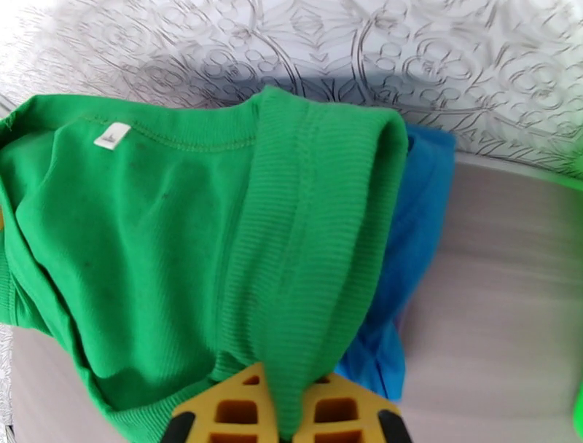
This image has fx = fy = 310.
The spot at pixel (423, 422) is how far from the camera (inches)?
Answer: 6.2
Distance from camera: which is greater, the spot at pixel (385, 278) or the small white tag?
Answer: spot at pixel (385, 278)
